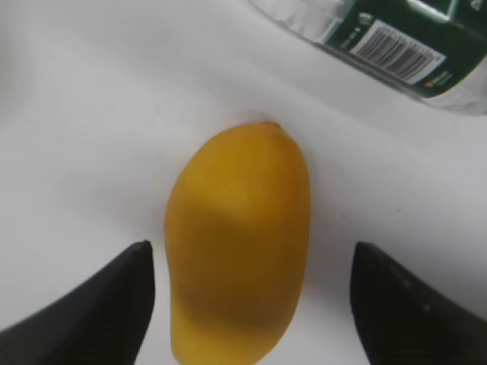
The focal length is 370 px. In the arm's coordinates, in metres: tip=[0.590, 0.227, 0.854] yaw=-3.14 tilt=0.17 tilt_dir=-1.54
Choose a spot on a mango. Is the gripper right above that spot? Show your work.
Mango: pixel (240, 243)
Where the gripper would land: (250, 235)
Error right in the image ≈ -0.004 m
Error up in the image ≈ -0.003 m
Image right, in the arm's axes = (cos(yaw), sin(yaw)) = (cos(-3.14), sin(-3.14)) = (-1.000, -0.002)
Image up, in the arm's axes = (-sin(yaw), cos(yaw)) = (0.002, -1.000)
Move = error right · image right + error up · image up = -0.004 · (-1.000, -0.002) + (-0.003) · (0.002, -1.000) = (0.004, 0.003) m
New position = tip + move = (0.590, 0.227) + (0.004, 0.003) = (0.594, 0.230) m
Distance to move = √(0.004² + 0.003²) = 0.005 m
Lined up (within 0.02 m)? 0.005 < 0.02, so yes
